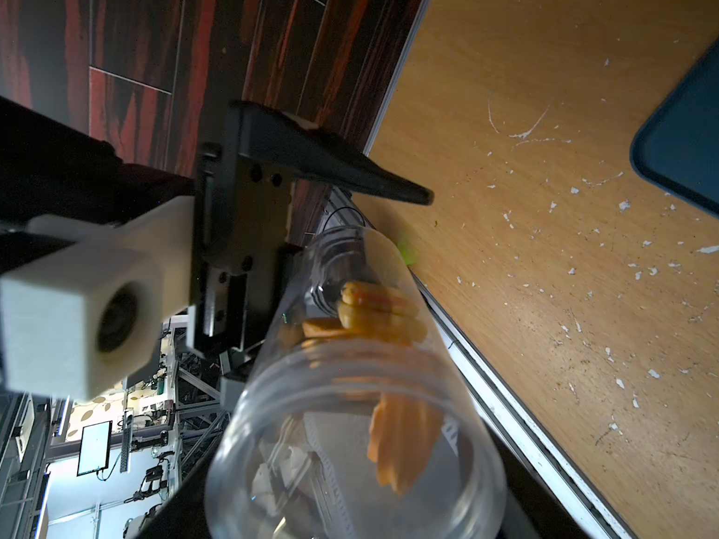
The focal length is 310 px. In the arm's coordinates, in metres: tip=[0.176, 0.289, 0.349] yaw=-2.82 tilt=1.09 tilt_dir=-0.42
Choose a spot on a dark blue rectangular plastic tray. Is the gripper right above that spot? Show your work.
Dark blue rectangular plastic tray: at (713, 145)
Spot straight below the gripper: (655, 357)
Offset right in the image ≈ 0.059 m
Offset up in the image ≈ 0.172 m
Image right, in the arm's axes = (cos(yaw), sin(yaw)) = (cos(-2.82), sin(-2.82)) = (-0.949, -0.316)
Image up, in the arm's axes = (-sin(yaw), cos(yaw)) = (0.316, -0.949)
Move = offset right × image right + offset up × image up = 0.059 × (-0.949, -0.316) + 0.172 × (0.316, -0.949) = (-0.002, -0.182) m
New position = tip + move = (0.176, 0.289) + (-0.002, -0.182) = (0.174, 0.107) m
Distance to move = √((-0.002)² + (-0.182)²) = 0.182 m
Lined up (within 0.02 m)? 0.182 ≥ 0.02, so no
